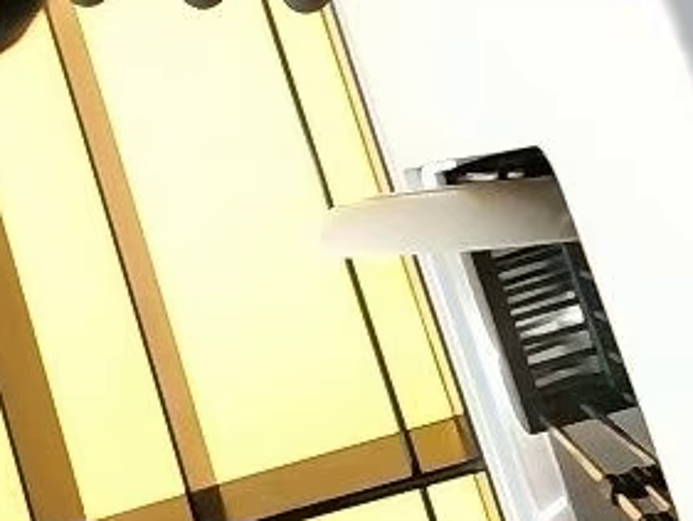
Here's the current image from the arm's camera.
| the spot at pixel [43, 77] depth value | 31.1 inches. |
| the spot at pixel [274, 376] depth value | 32.8 inches. |
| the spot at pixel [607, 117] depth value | 7.0 inches. |
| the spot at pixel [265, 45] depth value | 31.6 inches. |
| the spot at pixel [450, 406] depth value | 33.1 inches. |
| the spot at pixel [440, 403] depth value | 33.1 inches. |
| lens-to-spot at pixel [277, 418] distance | 33.0 inches. |
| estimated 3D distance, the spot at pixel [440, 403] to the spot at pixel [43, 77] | 21.3 inches. |
